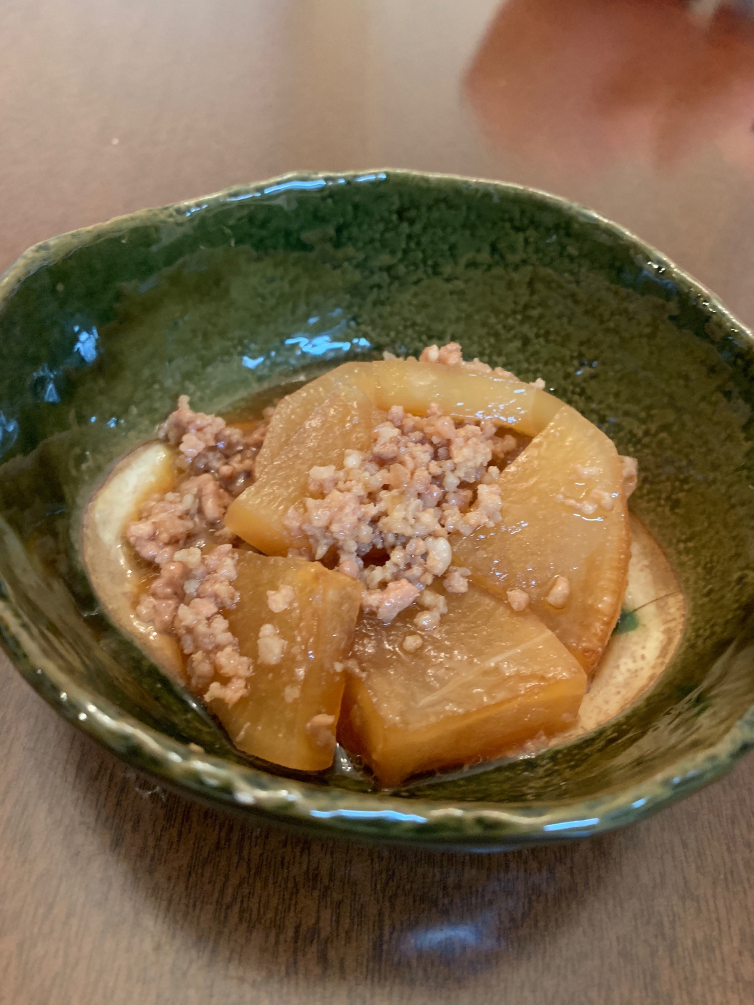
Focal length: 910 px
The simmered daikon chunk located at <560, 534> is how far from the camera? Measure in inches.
6.6

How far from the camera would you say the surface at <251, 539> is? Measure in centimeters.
16.7

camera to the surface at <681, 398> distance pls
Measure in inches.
7.4

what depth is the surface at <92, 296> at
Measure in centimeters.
18.0

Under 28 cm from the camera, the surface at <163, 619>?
yes

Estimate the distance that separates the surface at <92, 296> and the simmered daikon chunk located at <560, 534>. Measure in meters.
0.102

